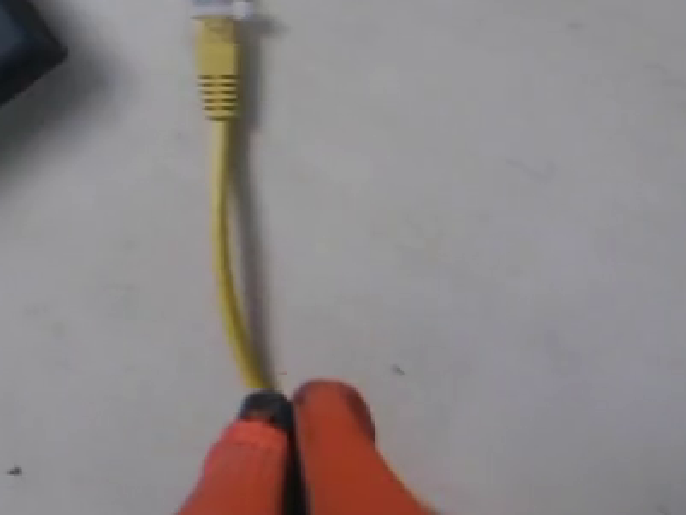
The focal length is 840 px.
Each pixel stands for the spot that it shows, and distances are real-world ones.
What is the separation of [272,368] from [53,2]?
0.376ft

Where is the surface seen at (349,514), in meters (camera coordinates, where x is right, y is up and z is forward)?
(0.001, -0.025, 0.084)

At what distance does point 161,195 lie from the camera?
222mm

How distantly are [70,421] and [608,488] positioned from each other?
0.140 meters

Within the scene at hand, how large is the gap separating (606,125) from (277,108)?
0.272 ft

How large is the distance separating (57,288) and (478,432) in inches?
4.61

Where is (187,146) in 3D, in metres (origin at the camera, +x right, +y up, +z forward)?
(-0.041, 0.030, 0.221)

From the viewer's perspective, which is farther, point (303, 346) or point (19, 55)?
point (303, 346)

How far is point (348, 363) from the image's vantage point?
8.70 inches

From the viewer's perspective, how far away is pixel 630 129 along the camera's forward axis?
8.49 inches

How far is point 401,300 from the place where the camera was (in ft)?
0.720

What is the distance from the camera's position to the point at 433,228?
21.8cm

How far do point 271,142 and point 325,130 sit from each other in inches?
0.58

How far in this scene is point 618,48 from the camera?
0.215 metres

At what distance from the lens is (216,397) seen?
0.223 m

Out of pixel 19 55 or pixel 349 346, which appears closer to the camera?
pixel 19 55

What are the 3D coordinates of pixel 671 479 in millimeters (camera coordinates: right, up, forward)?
(81, -55, 218)

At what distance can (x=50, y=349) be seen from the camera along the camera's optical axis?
0.737 ft

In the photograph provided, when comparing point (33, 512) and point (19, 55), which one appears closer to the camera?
point (19, 55)

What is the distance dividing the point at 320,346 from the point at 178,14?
0.096 metres

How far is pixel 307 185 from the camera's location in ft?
0.721
